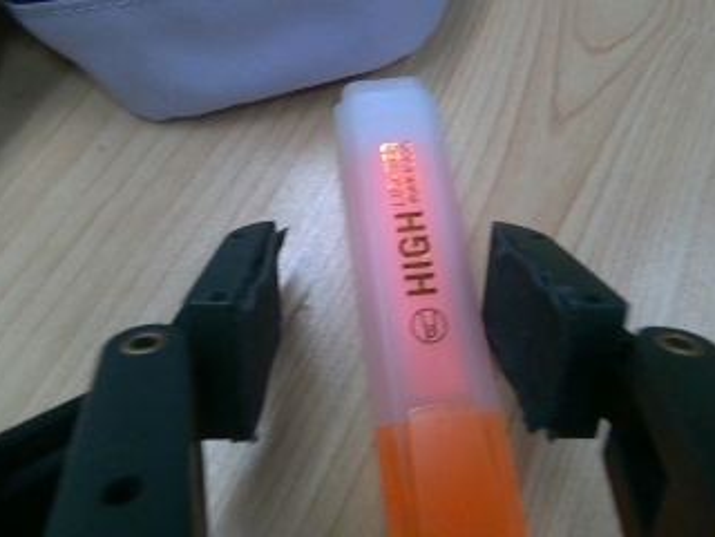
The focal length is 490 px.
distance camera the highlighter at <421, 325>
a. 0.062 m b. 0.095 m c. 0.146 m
b
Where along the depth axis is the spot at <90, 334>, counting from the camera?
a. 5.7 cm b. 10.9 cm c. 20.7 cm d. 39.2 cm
b
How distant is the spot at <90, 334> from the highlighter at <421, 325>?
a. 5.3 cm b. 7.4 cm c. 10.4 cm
b
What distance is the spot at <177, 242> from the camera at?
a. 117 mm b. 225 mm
a
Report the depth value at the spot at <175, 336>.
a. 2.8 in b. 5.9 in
a
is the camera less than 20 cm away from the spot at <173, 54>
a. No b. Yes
b
